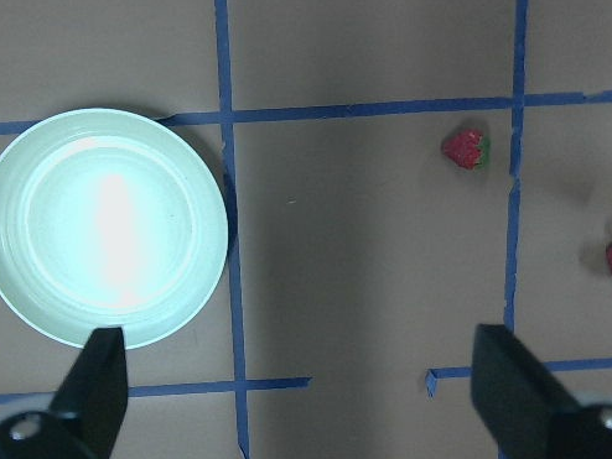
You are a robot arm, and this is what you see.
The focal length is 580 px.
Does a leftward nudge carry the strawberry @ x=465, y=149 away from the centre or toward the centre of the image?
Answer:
toward the centre
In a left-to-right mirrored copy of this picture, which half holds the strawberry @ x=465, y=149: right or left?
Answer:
left
